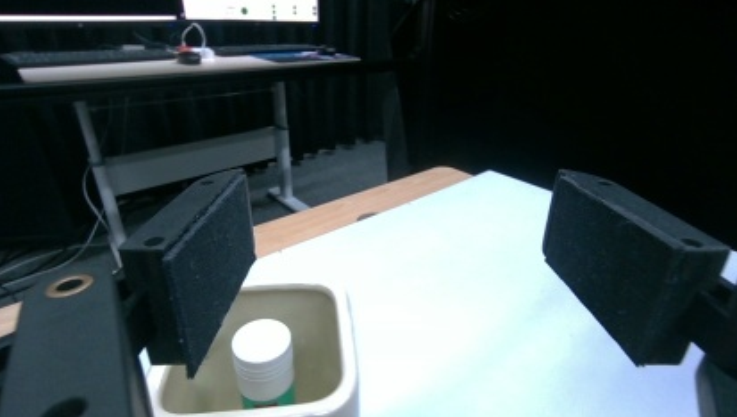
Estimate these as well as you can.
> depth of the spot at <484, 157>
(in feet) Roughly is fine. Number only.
5
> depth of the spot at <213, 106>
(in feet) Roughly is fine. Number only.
6
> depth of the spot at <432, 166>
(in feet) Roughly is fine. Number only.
5
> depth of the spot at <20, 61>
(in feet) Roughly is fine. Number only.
3
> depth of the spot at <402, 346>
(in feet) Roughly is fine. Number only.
1
